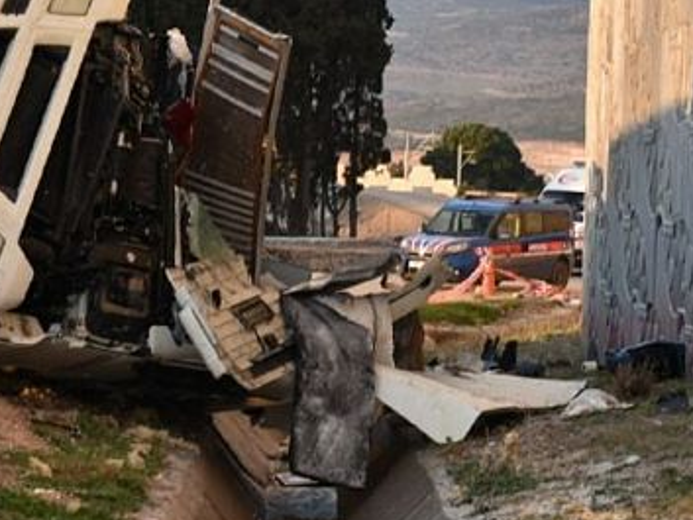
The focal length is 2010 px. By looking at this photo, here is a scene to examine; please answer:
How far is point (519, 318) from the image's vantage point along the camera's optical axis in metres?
29.1

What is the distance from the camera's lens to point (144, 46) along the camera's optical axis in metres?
15.3

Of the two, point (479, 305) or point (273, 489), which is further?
point (479, 305)

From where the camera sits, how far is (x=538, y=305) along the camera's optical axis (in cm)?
3096

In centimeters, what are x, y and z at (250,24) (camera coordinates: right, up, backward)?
(-76, 185, -1576)

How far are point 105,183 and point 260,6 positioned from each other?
108ft

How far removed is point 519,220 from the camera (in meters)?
36.7

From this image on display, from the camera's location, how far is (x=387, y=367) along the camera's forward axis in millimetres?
14949

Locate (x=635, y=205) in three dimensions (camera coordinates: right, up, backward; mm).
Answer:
(2741, 524, -19183)

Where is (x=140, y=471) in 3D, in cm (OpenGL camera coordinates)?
(-132, -136, -1293)

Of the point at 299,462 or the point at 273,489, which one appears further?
the point at 273,489

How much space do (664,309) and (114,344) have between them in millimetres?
5265

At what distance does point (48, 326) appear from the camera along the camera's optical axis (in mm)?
14115

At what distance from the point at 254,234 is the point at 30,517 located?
5.71 m

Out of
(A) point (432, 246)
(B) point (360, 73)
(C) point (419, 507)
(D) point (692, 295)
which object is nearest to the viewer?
(C) point (419, 507)

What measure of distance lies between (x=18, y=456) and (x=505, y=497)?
2.94 m

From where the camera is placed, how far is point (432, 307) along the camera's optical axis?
28647 millimetres

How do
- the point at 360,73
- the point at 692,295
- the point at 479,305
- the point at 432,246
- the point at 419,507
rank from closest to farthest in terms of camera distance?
the point at 419,507
the point at 692,295
the point at 479,305
the point at 432,246
the point at 360,73

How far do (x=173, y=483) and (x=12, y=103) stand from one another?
2742mm

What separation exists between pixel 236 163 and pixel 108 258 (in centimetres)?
189

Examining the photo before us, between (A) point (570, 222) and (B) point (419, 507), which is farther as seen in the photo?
(A) point (570, 222)

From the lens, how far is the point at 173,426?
15.8m

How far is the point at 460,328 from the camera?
2712 centimetres
